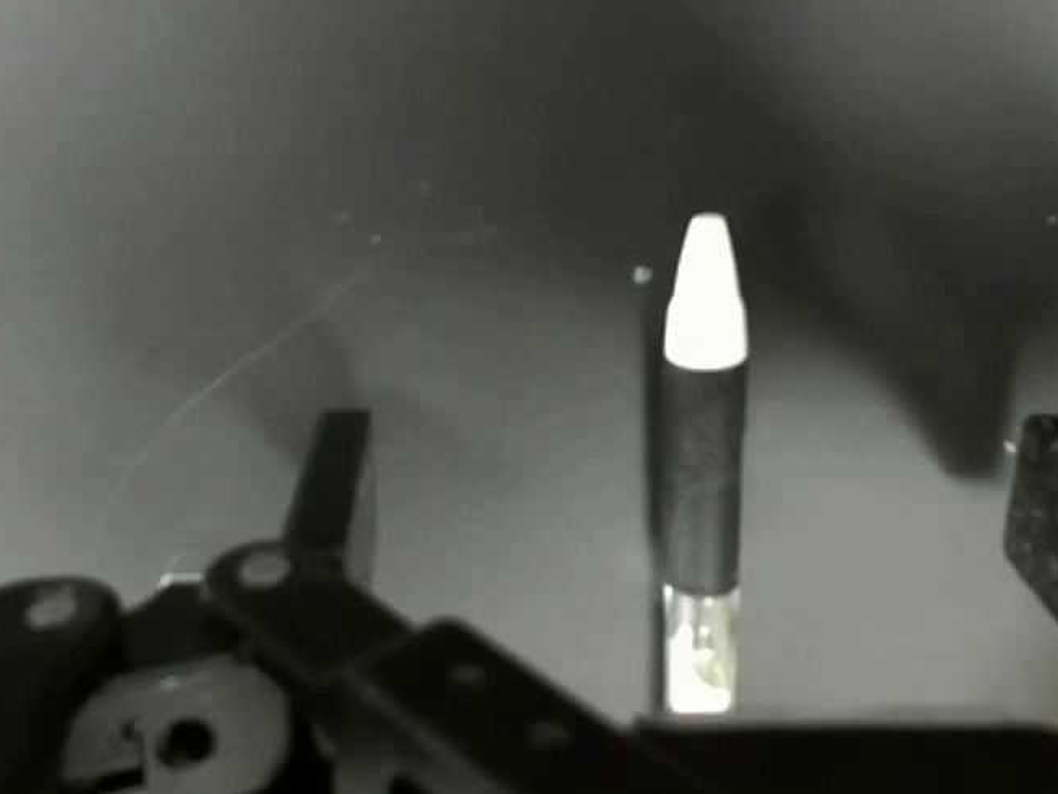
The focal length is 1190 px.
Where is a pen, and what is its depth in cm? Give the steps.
Pixel: (699, 409)
Edges: (657, 462), (741, 465)
Span in pixels = √((741 - 657)² + (465 - 462)²) = 84 px
Actual span ≈ 1.2 cm
Depth = focal length × actual span / span in pixels = 1190 × 1.2 / 84 = 17.0 cm
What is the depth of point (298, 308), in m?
0.16
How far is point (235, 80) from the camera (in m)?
0.15
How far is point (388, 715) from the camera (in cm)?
8.8
